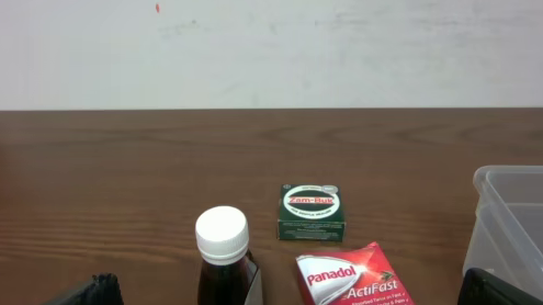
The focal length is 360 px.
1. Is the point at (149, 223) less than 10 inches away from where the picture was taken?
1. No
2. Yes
1
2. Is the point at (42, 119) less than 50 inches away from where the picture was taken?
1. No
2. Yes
2
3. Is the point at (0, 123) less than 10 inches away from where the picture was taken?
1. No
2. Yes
1
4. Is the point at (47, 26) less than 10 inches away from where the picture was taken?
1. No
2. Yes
1
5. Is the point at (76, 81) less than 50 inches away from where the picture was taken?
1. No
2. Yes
2
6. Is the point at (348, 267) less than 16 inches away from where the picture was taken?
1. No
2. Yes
2
